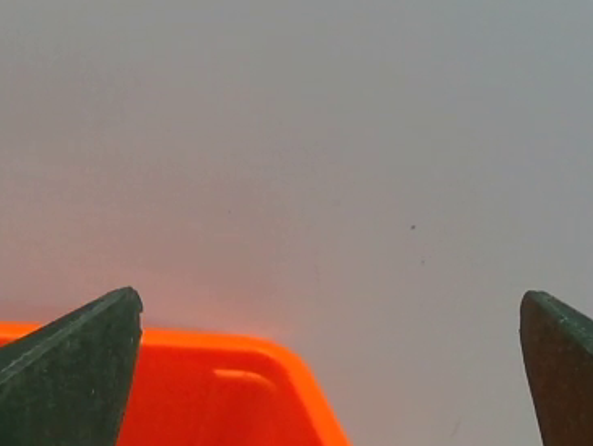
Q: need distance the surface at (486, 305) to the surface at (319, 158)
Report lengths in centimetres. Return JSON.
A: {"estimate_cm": 17.6}
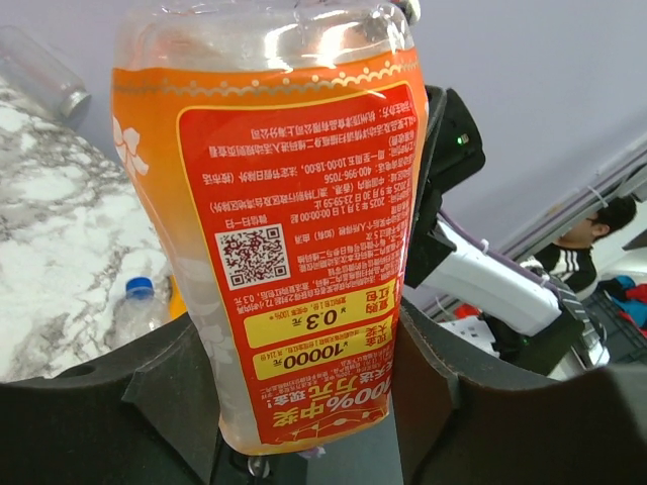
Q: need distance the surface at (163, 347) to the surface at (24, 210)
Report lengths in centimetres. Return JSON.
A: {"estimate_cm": 49.8}
